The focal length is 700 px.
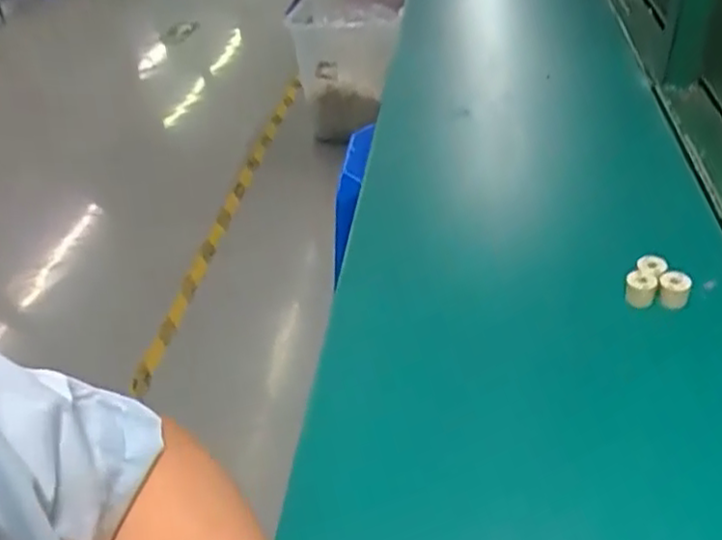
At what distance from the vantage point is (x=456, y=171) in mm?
803

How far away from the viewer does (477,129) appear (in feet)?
2.63

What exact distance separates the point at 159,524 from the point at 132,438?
0.128 ft

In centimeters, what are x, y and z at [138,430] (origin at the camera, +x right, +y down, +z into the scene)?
(-10.0, 7.2, 31.6)

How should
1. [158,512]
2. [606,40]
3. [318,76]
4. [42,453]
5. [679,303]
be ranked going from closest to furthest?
[42,453] < [158,512] < [679,303] < [606,40] < [318,76]

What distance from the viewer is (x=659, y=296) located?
49.0cm

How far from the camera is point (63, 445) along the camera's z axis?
0.27 m

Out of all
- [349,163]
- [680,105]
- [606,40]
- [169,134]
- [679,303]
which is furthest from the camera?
[169,134]

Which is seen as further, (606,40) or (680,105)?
(606,40)

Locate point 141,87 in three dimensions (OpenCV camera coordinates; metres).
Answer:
(-0.716, -0.596, 2.291)

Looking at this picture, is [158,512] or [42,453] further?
[158,512]

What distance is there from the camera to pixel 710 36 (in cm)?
73.8

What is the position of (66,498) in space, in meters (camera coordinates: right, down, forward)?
(-0.115, 0.089, 0.273)

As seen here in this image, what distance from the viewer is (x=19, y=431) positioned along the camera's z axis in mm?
255

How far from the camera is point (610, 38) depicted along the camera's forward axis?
0.89m

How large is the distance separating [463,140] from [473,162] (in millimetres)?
29

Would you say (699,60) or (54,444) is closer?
(54,444)

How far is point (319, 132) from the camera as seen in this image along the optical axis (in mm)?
2028

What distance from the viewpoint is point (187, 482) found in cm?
31.7

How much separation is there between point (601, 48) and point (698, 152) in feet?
0.98

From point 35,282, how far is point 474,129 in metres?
1.12

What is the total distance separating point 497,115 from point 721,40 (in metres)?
0.25

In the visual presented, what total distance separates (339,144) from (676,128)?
58.87 inches
